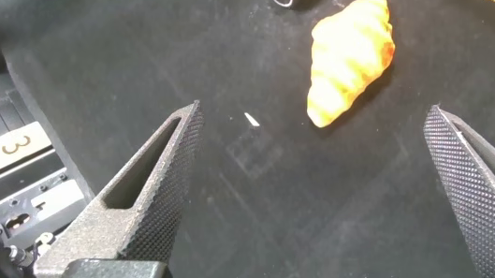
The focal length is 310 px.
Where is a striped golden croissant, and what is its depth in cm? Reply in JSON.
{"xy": [353, 45], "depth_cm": 28.7}
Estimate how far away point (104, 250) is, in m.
0.072
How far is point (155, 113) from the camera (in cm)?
36.3
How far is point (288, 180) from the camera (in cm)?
30.9
